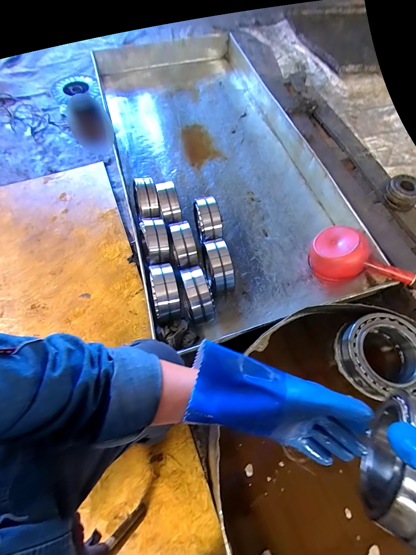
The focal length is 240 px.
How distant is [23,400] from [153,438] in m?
0.280

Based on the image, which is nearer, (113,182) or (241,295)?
(241,295)

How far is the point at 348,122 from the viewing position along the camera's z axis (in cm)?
121.5

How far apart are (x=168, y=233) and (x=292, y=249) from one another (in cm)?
43.4

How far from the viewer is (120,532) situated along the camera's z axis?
529 millimetres

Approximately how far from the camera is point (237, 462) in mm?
445

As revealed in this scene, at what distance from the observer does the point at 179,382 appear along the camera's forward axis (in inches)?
12.32

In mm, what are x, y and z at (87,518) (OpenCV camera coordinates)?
(-322, 643, 652)

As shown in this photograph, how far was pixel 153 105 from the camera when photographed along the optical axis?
55.52 inches

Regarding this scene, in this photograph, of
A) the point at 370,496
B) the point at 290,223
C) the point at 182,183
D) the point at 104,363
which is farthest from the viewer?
the point at 182,183

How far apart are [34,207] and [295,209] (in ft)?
3.897

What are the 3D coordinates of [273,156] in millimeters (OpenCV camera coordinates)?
(267, -498, 1000)

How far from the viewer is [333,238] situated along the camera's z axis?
2.395 feet

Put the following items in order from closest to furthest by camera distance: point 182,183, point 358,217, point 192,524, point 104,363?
point 104,363, point 192,524, point 358,217, point 182,183

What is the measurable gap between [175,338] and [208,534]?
0.519m

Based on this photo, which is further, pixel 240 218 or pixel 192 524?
pixel 240 218

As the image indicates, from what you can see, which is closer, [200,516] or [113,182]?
[200,516]

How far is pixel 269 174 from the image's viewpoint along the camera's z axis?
991 mm

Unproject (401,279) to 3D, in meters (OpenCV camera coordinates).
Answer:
(0.524, 0.005, 0.660)

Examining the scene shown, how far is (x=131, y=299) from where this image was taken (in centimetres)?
91.6

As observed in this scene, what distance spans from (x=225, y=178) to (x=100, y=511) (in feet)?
3.804

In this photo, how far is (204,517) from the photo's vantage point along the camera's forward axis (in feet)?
2.149

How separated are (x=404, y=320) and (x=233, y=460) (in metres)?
0.441
